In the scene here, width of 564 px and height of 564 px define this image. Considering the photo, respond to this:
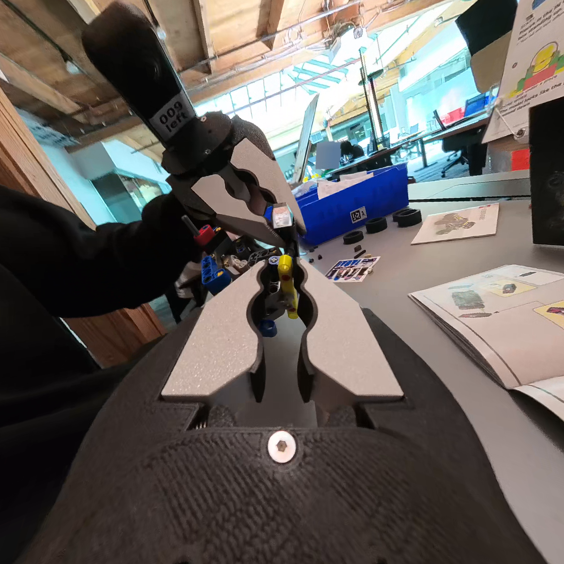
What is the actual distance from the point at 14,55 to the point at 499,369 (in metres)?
5.067

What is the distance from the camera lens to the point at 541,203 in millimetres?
242

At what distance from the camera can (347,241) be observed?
1.678ft

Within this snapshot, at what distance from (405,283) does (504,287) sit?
0.313ft

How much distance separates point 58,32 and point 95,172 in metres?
2.116

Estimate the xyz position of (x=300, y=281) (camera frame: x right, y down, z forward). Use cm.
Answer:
(0.9, 0.0, 11.8)

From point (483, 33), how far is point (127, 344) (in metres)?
2.423

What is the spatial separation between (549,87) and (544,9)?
0.114 metres

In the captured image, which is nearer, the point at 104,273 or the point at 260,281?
the point at 260,281

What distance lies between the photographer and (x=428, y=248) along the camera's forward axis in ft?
1.174

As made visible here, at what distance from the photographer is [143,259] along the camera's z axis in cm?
33.8

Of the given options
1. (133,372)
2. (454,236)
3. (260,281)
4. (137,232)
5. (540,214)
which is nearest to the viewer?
(133,372)

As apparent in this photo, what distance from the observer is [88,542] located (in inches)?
1.50

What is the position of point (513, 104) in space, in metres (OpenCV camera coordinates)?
(0.335, -0.257, 0.343)

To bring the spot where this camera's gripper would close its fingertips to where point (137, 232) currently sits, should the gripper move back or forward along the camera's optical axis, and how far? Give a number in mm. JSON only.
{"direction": "forward", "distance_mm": 174}

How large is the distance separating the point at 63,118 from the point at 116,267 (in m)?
5.564

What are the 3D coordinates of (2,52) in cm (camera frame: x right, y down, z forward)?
(-321.3, -263.8, 272.3)

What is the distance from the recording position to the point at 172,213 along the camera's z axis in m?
0.302

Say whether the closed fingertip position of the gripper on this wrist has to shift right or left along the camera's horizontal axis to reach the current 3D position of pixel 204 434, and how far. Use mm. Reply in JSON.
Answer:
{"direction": "left", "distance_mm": 17}

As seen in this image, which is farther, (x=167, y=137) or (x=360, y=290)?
(x=360, y=290)

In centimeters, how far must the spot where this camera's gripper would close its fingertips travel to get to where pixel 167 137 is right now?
17.1

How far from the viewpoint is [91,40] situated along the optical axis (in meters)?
0.140

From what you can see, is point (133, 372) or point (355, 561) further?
point (133, 372)

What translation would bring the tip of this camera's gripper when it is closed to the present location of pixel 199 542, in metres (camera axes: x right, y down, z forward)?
(-0.013, 0.057, -0.114)

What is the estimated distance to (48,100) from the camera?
3.255 metres

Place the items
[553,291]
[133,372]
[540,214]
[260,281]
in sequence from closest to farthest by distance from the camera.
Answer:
1. [133,372]
2. [260,281]
3. [553,291]
4. [540,214]

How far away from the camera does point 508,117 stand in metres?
0.347
